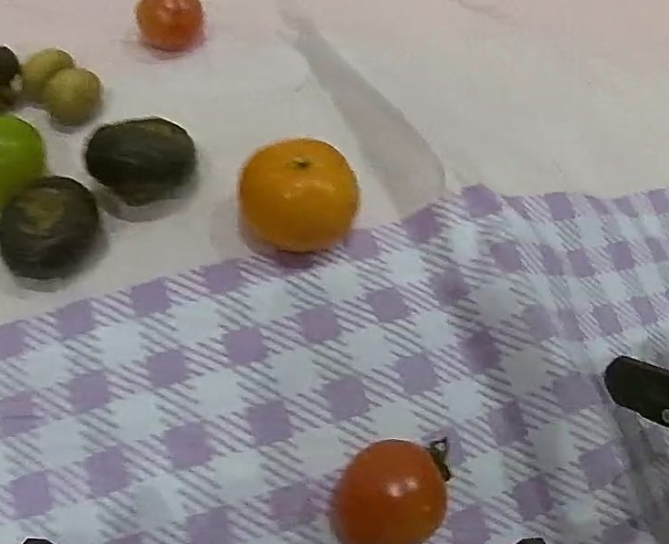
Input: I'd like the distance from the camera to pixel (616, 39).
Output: I'd estimate 35.8 cm.
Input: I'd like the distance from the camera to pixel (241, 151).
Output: I'd estimate 22.1 cm.
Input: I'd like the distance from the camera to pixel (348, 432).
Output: I'd estimate 16.8 cm.
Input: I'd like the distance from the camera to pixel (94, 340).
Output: I'd estimate 16.8 cm.
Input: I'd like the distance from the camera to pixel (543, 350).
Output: I'd estimate 18.1 cm.
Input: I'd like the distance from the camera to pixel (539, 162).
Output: I'd estimate 25.2 cm.
